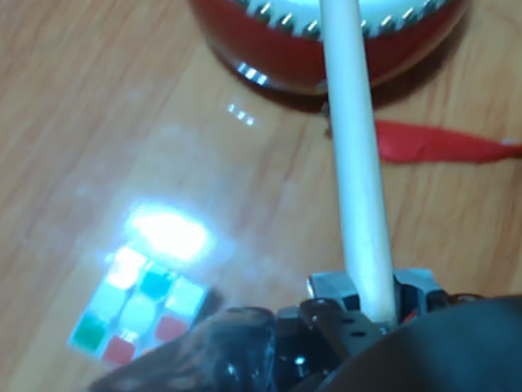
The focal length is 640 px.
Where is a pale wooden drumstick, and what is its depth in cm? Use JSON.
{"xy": [347, 101], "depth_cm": 20.2}
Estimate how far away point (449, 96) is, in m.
0.426
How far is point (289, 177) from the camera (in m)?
0.413
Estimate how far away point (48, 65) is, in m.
0.426
